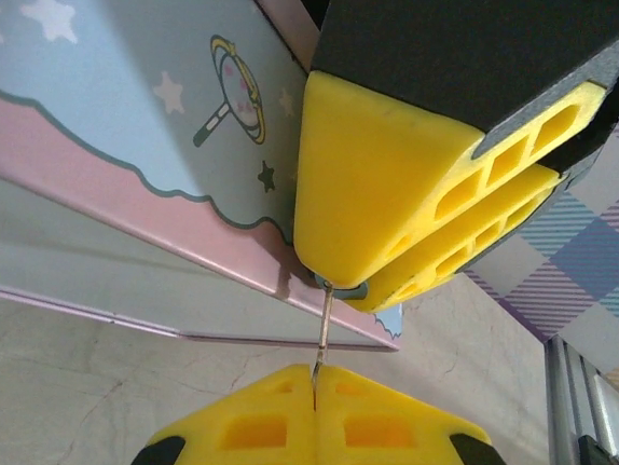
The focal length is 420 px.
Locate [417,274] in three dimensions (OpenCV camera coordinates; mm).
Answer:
(26, 10, 101)

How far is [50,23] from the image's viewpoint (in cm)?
5.4

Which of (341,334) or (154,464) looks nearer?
(154,464)

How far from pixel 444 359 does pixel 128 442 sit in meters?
0.300

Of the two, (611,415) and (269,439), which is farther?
(611,415)

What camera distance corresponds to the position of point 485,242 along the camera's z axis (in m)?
0.111

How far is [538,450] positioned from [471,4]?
43.0 centimetres

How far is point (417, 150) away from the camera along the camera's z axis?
2.75 inches

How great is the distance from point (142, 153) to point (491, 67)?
2.28 inches

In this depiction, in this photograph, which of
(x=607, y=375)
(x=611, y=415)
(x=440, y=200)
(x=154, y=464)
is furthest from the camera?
(x=607, y=375)

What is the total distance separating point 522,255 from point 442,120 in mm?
639

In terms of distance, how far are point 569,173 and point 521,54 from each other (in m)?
0.052

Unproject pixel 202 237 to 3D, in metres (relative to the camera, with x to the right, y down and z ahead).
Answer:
(-0.019, 0.001, 0.074)

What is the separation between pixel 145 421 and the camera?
20.8 centimetres

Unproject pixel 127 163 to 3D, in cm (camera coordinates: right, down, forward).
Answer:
(-2.7, -1.0, 6.3)

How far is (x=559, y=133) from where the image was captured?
0.083 meters

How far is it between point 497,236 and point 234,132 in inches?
2.91

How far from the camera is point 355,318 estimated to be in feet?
0.424

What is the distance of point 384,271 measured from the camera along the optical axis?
9.9 centimetres

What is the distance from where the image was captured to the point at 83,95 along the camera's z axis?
57mm

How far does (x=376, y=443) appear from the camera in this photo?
2.91 inches

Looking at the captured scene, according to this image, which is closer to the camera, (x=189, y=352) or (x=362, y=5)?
(x=362, y=5)

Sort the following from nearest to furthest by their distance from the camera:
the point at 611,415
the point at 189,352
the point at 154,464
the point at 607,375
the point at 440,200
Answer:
the point at 154,464
the point at 440,200
the point at 189,352
the point at 611,415
the point at 607,375
